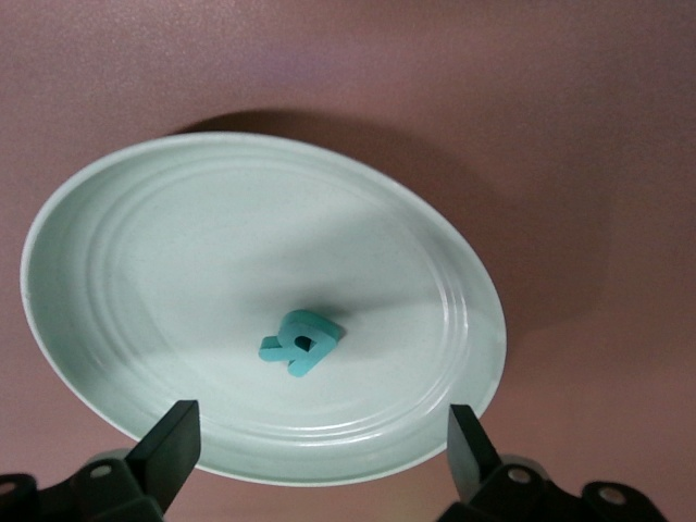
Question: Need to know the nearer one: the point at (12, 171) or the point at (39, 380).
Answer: The point at (12, 171).

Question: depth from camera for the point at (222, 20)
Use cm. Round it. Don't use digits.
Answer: Thirteen centimetres.

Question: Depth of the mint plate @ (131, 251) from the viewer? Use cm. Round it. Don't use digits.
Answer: Eighteen centimetres.

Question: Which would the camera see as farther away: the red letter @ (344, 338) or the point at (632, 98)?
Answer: Not found.

